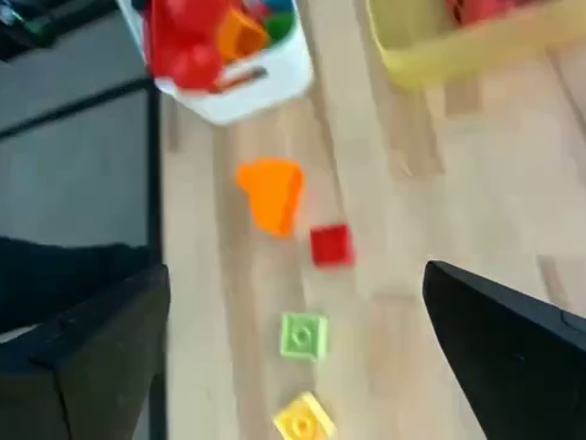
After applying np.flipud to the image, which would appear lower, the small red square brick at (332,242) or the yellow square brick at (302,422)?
The small red square brick.

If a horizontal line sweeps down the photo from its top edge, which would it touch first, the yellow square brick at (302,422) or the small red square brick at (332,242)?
The small red square brick.

